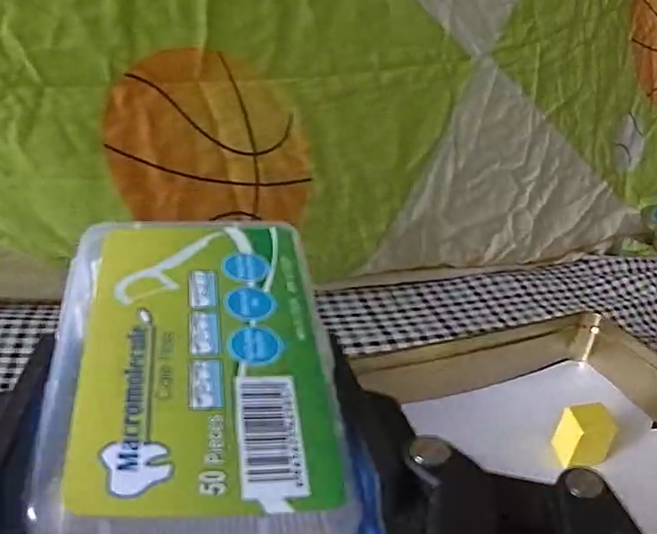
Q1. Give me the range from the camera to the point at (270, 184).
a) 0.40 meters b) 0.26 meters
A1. a) 0.40 meters

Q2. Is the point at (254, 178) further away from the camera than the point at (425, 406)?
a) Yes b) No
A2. a) Yes

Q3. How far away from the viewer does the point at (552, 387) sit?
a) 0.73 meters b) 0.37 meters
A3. b) 0.37 meters

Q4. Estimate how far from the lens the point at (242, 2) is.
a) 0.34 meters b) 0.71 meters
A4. a) 0.34 meters

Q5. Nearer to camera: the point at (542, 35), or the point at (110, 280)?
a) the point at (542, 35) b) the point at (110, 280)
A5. b) the point at (110, 280)

